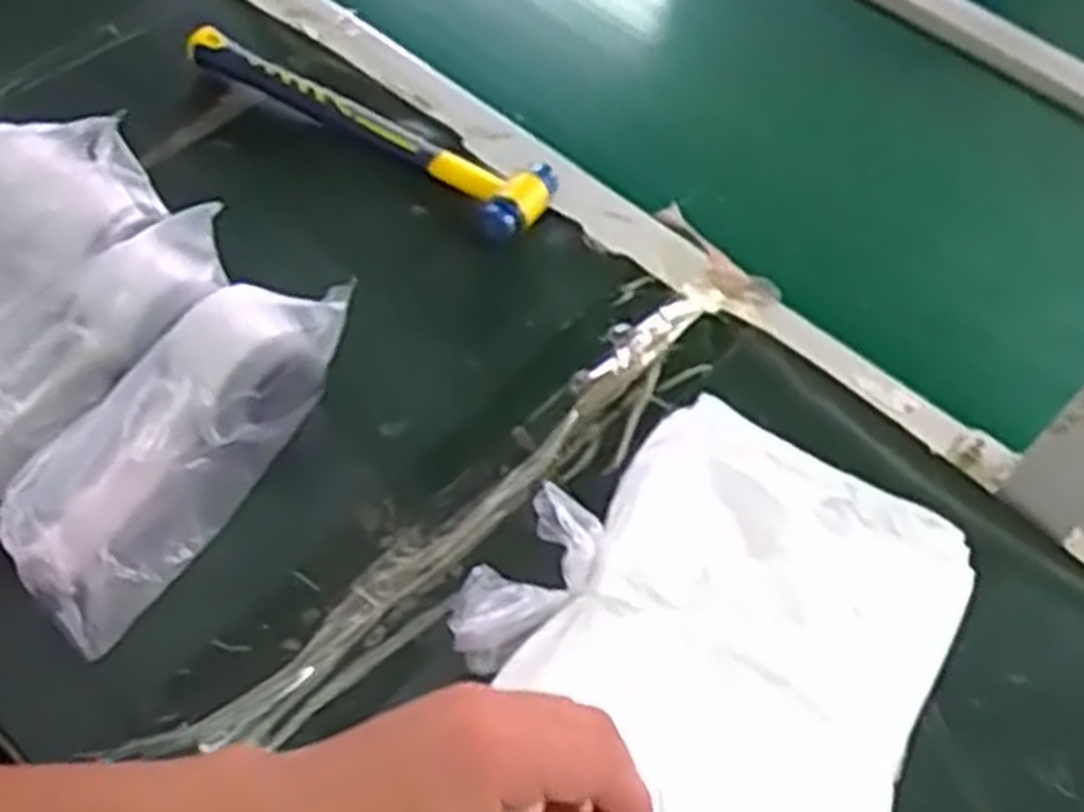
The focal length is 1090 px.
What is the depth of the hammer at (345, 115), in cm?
64.8
